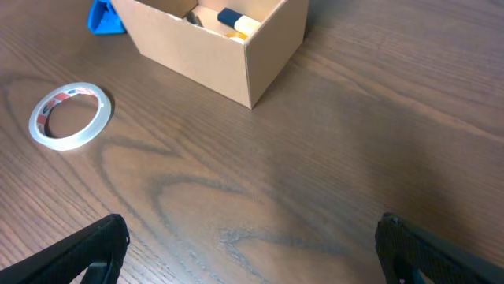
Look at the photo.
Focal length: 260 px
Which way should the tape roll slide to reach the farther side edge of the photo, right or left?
right

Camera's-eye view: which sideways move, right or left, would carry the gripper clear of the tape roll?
right

